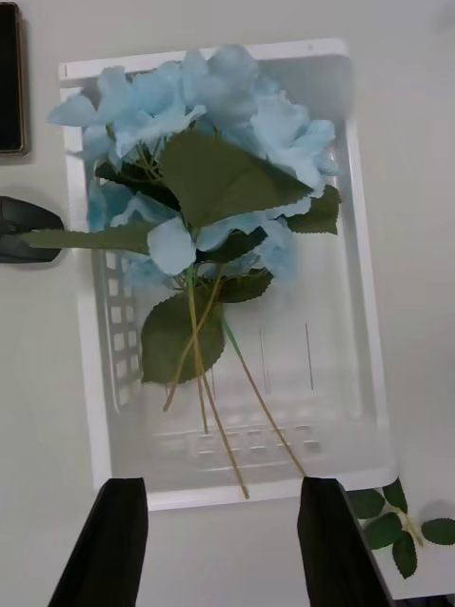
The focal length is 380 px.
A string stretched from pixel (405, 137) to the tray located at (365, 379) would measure 281 mm.
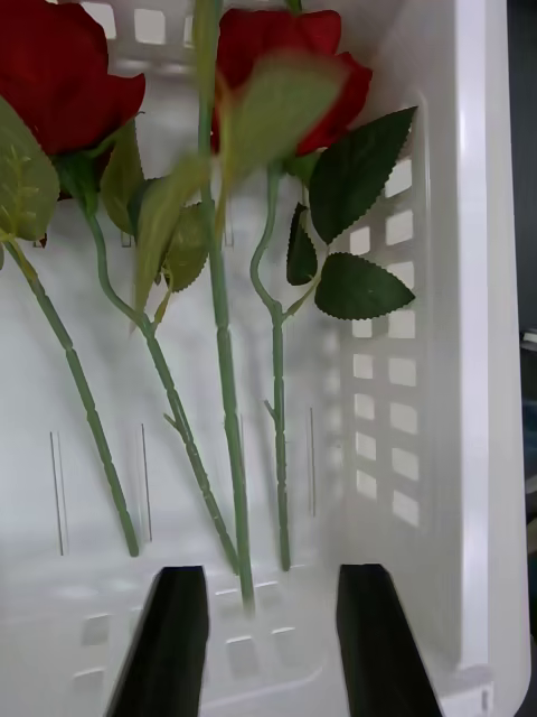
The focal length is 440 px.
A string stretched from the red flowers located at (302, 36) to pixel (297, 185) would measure 82 mm.
